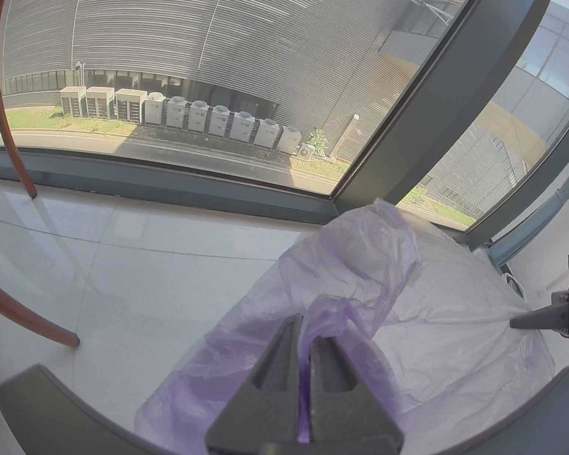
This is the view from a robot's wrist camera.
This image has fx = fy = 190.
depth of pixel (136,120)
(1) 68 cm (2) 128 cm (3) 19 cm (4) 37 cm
4
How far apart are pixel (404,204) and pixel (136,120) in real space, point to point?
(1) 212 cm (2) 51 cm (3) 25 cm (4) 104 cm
4
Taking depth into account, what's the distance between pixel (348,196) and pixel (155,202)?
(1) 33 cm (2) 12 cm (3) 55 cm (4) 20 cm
3
